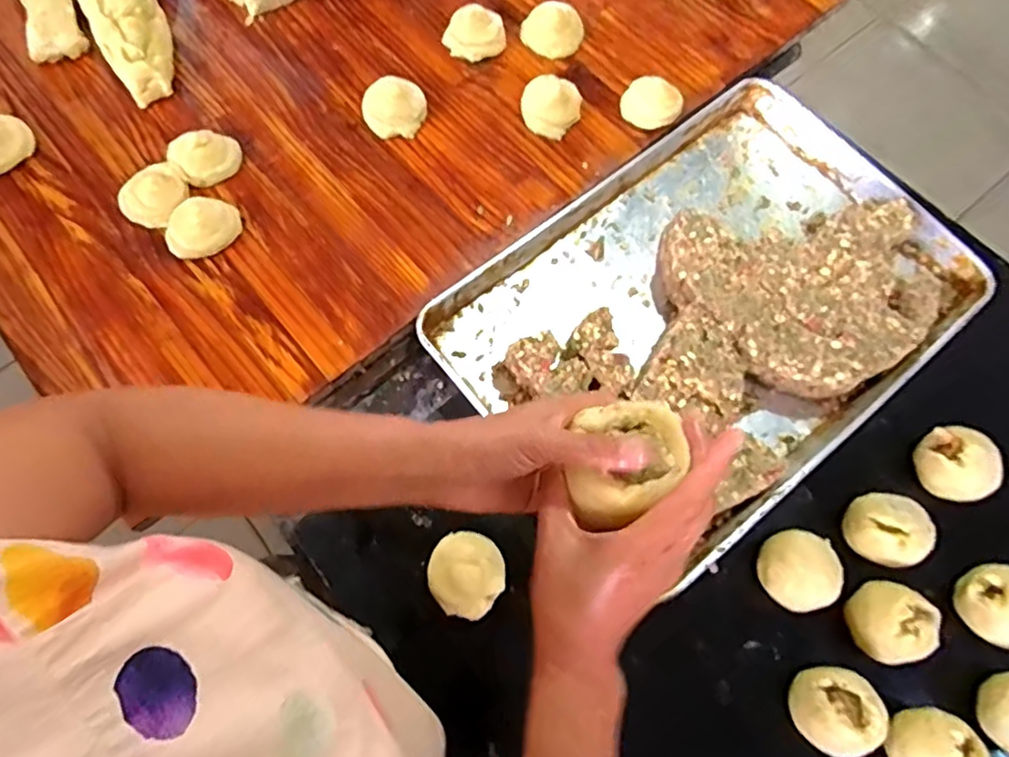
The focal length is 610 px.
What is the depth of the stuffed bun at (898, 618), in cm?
60.9
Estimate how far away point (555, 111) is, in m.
0.787
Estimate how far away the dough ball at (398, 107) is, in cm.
79.4
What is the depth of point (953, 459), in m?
0.642
